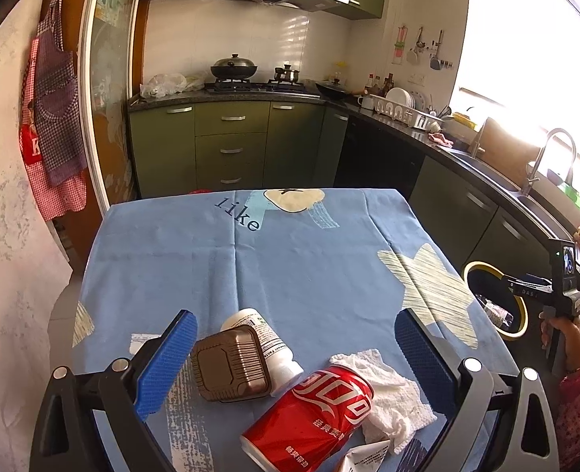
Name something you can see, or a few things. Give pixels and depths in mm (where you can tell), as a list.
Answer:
- bin (520, 334)
- dish rack (402, 111): 1204 mm
- red can (311, 421): 146 mm
- white pill bottle (266, 346): 201 mm
- white tissue (390, 389): 202 mm
- blue table (295, 270): 342 mm

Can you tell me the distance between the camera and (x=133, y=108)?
1.040m

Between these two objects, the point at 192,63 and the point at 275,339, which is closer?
the point at 275,339

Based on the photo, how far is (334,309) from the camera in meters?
0.296

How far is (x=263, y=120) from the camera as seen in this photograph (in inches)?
56.33

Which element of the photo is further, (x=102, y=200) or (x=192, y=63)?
(x=192, y=63)

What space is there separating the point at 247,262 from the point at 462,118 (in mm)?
1544

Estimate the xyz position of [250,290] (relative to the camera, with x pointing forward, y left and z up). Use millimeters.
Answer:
(304, 50, -69)

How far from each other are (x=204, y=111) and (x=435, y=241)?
4.589 ft

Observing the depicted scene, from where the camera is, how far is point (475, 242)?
748 millimetres

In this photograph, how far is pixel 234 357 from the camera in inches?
6.84

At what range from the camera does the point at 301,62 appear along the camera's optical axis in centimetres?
169.1

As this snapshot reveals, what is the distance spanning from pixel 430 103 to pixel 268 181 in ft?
4.212

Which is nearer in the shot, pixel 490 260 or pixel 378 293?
pixel 378 293

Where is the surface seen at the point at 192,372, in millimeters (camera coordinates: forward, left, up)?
(207, 100, -138)

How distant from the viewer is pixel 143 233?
341 millimetres

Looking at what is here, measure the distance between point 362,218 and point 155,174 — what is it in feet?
4.506

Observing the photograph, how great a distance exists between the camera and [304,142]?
163.4cm
